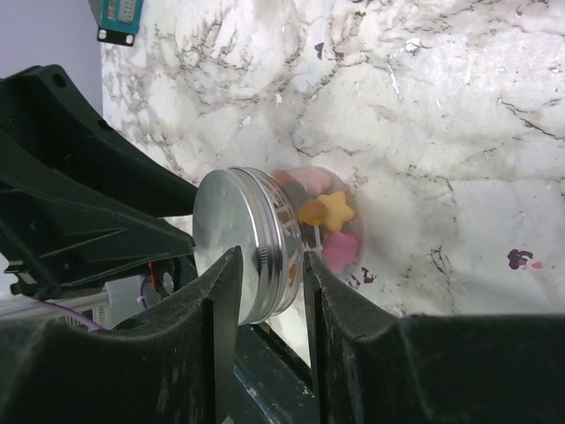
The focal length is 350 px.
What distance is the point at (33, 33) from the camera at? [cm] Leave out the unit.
54.4

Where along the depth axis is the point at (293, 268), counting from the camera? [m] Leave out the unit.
0.160

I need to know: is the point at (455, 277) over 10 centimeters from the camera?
Yes

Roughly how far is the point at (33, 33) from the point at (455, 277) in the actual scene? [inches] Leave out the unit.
27.2

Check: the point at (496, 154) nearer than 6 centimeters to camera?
No

